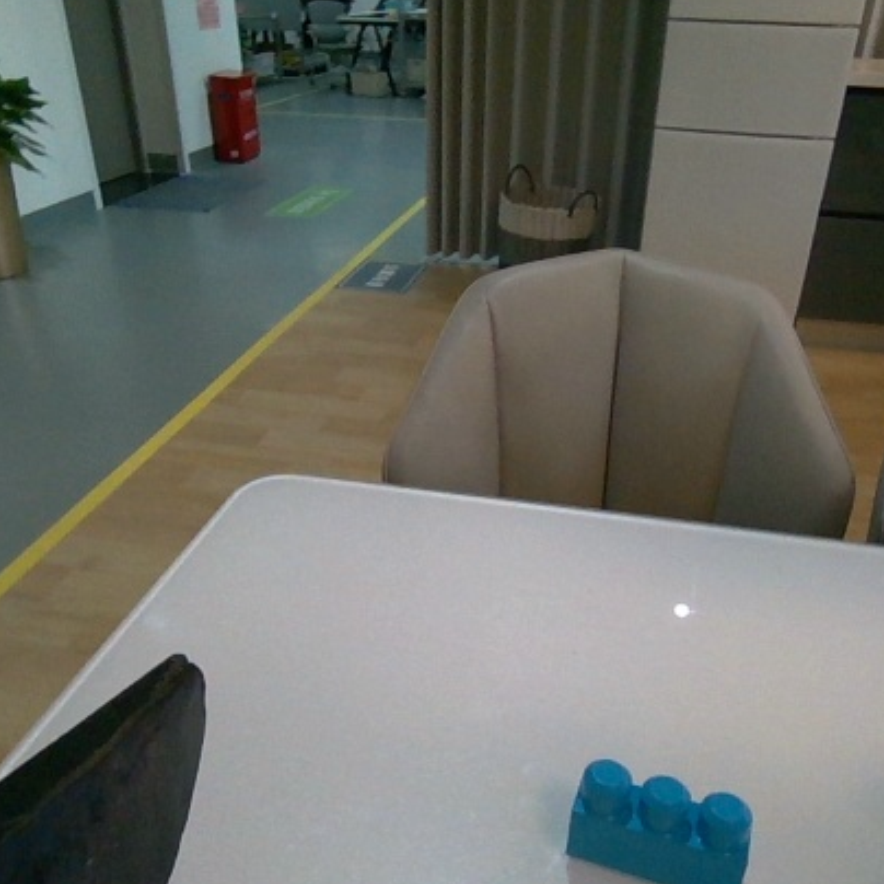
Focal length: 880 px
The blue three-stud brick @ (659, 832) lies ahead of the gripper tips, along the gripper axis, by 23.0 cm.
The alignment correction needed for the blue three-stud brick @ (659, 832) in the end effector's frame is 8.6 cm to the right and 30.3 cm down.
